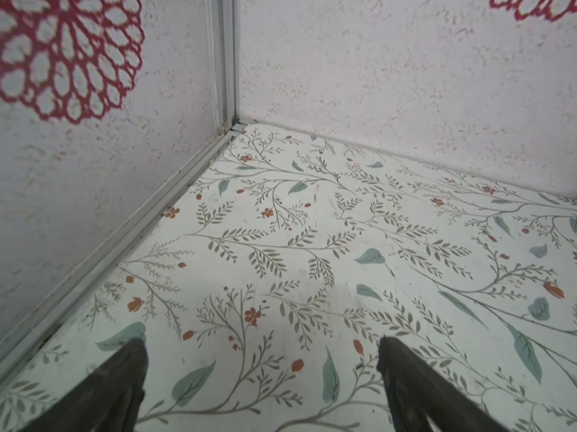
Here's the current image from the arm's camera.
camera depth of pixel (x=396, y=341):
91 mm
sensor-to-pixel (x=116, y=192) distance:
272 mm
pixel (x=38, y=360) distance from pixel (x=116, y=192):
173 mm
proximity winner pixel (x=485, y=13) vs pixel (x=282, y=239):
pixel (x=282, y=239)
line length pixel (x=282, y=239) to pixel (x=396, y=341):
170 mm
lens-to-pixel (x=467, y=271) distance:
257 mm
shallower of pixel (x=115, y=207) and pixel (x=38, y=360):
pixel (x=38, y=360)
